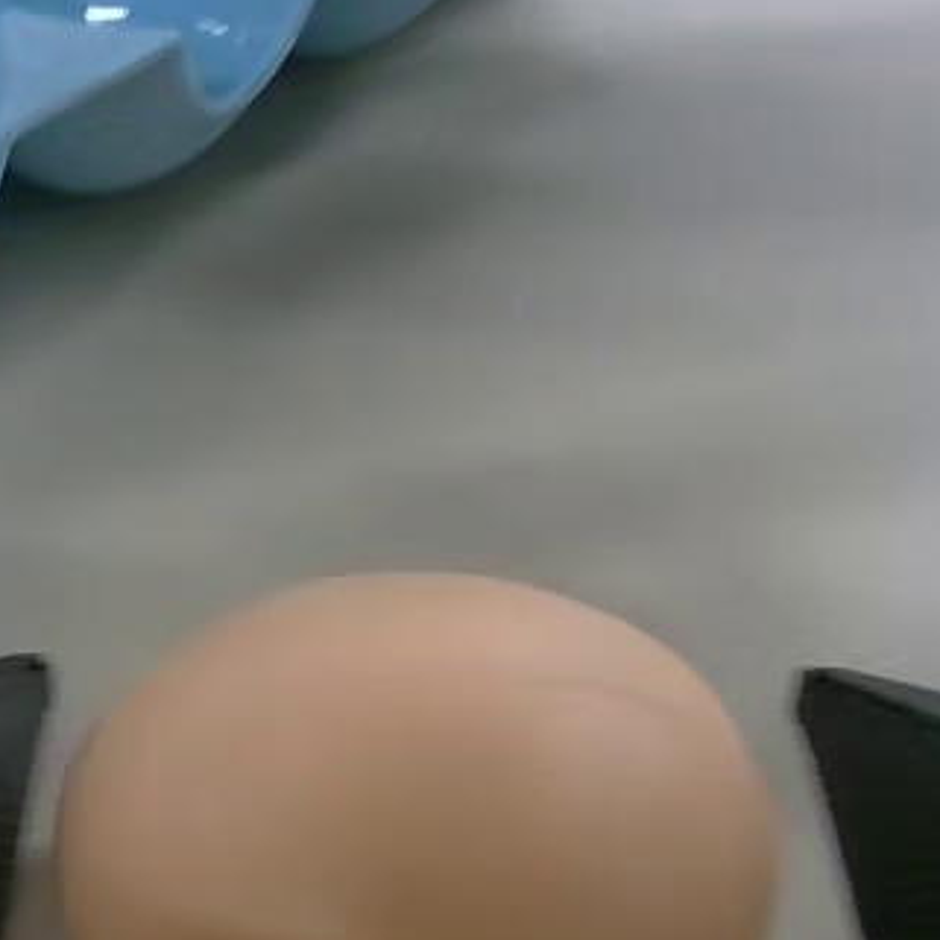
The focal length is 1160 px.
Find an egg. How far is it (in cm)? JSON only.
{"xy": [414, 856], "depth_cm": 7.3}
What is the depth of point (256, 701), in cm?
8.2
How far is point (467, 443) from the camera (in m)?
0.131
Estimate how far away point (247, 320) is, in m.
0.141
